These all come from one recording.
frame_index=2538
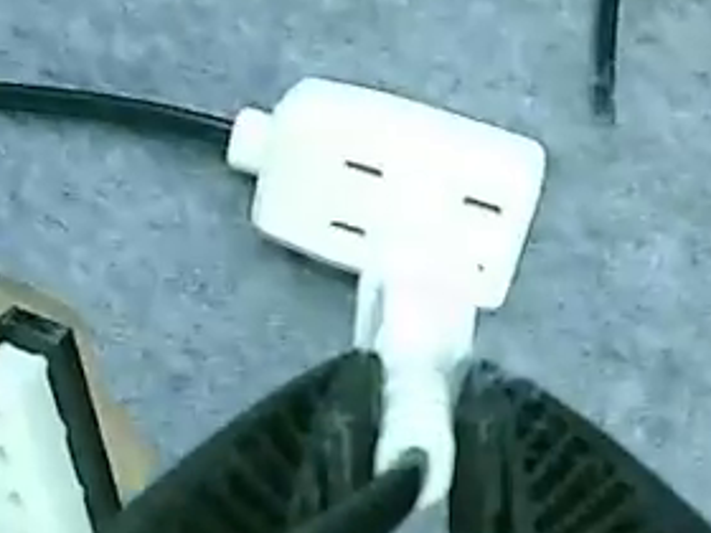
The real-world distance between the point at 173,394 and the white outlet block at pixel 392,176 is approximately 7.5 centimeters.
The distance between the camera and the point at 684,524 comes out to 9.7 centimeters.
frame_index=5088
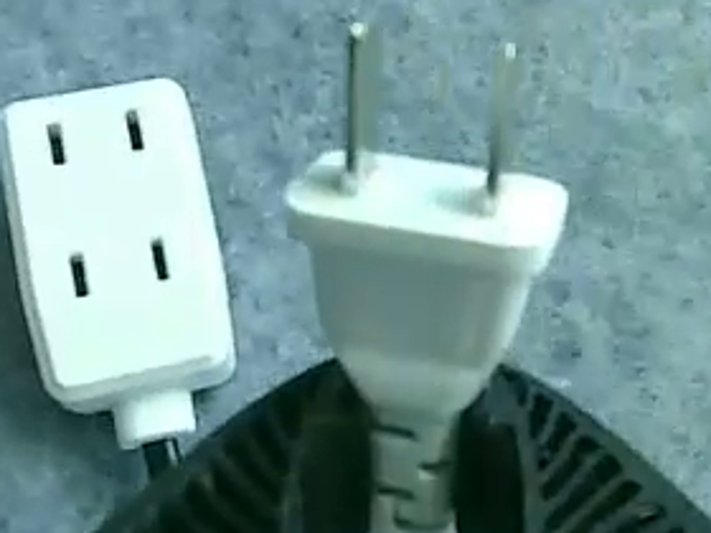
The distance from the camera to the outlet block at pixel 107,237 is 18.0 centimeters.
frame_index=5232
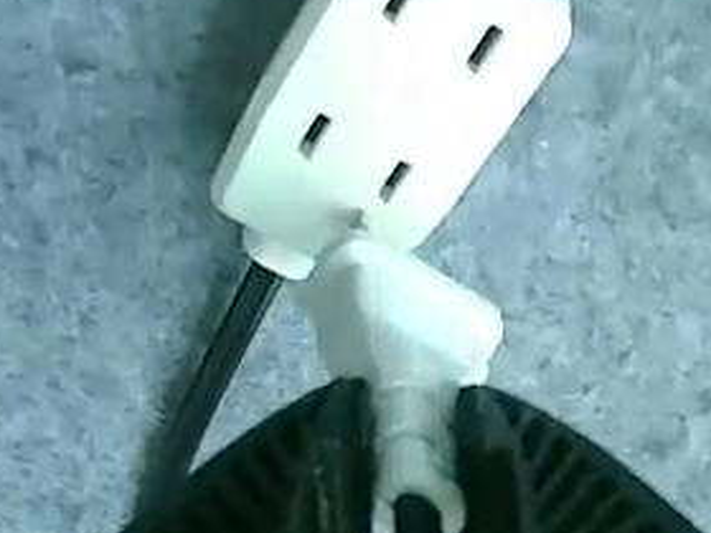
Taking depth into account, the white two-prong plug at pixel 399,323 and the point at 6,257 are 7.3 centimeters apart.
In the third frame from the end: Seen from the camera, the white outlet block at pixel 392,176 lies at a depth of 20.5 centimeters.
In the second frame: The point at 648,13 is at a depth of 21.4 centimeters.
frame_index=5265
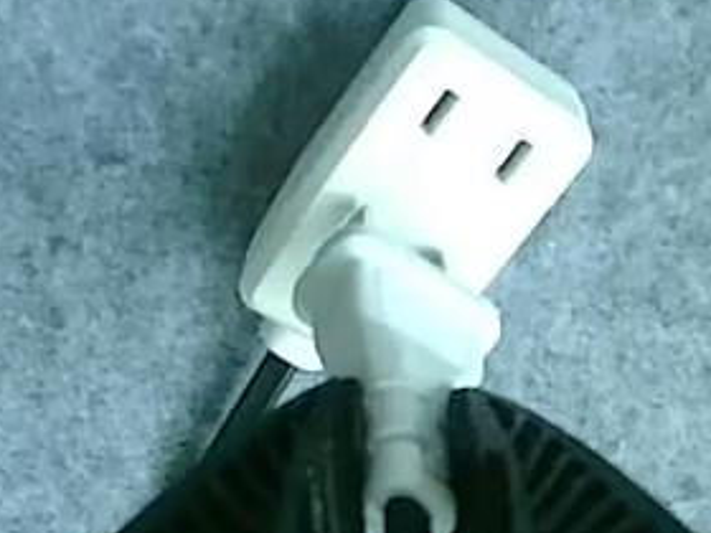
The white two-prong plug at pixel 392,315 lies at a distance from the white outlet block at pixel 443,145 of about 2.6 centimeters.
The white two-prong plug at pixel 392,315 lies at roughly 13.3 centimeters from the camera.
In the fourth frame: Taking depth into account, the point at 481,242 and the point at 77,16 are 6.2 centimeters apart.
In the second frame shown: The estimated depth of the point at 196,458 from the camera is 11.0 centimeters.
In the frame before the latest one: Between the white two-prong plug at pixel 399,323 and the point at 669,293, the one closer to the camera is the white two-prong plug at pixel 399,323.
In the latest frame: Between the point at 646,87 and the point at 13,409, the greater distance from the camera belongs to the point at 13,409.
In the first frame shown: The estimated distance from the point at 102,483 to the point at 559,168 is 12.1 centimeters.
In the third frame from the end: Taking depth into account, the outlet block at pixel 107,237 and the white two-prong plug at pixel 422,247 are 9.0 centimeters apart.
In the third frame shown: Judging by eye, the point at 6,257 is 17.8 centimeters from the camera.
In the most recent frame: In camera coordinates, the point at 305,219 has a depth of 15.2 centimeters.
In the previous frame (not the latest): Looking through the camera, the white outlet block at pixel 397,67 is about 13.8 centimeters away.
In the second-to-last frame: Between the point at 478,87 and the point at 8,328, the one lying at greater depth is the point at 8,328.
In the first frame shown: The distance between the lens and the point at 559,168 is 21.4 centimeters.
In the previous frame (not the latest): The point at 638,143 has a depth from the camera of 15.7 centimeters.
